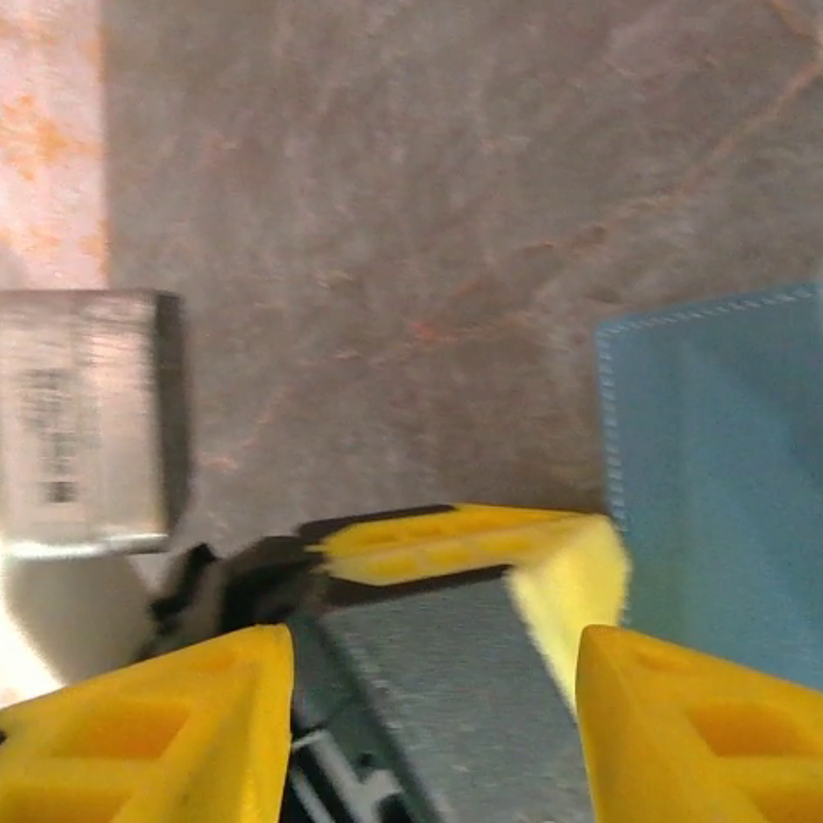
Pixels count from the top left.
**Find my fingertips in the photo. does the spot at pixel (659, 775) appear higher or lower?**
lower

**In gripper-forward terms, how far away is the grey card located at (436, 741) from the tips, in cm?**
1.4 cm

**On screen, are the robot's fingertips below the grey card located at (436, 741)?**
no

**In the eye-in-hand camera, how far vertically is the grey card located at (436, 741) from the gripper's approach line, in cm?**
3.5 cm down

